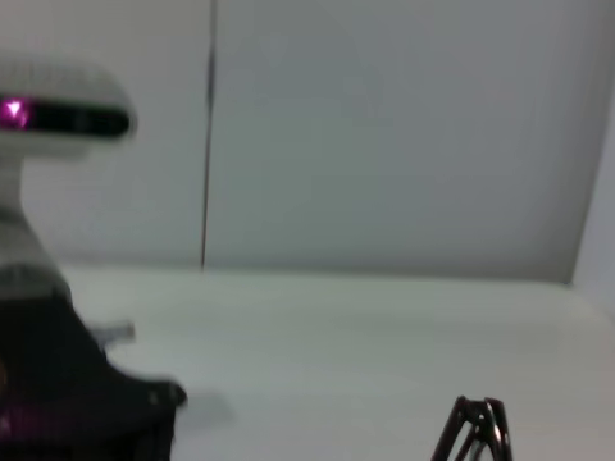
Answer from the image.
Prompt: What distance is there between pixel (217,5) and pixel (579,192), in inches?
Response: approximately 17.6 inches

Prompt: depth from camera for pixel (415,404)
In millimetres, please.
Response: approximately 595 millimetres

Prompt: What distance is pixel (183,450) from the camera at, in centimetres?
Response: approximately 50.6 centimetres

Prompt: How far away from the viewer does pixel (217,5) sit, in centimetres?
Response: approximately 73.5 centimetres

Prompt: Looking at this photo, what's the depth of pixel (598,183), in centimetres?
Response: approximately 87.3 centimetres

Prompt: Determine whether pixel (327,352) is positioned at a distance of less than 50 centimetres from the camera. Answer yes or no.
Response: no

